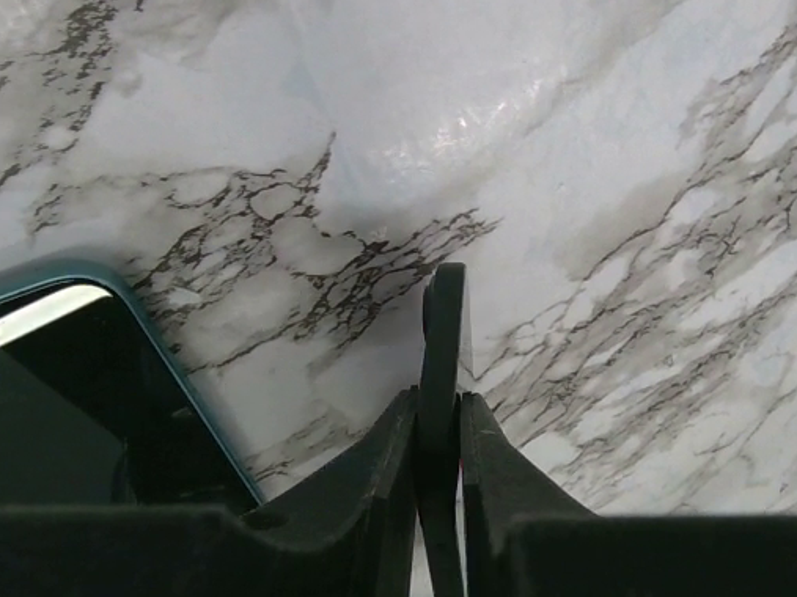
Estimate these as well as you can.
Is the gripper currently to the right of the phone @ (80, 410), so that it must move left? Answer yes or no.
yes
